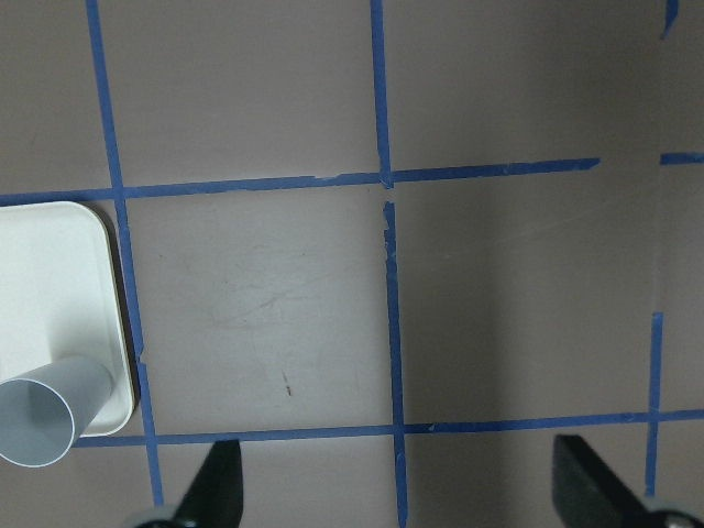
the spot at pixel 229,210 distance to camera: 45.7 cm
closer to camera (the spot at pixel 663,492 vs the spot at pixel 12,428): The spot at pixel 12,428
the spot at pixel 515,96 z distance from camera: 43.5 cm
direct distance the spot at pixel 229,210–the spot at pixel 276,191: 4.6 cm
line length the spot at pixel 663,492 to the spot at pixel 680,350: 14.5 cm
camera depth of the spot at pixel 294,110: 44.1 cm
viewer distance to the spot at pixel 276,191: 45.4 cm
